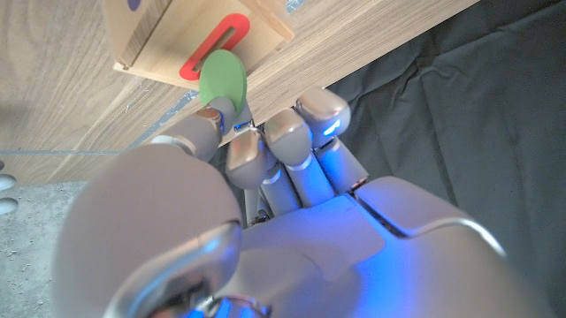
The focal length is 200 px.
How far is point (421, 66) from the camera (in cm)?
41.4
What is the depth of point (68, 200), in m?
0.48
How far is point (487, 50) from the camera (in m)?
0.37
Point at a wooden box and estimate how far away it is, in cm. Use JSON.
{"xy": [165, 31], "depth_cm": 11.0}
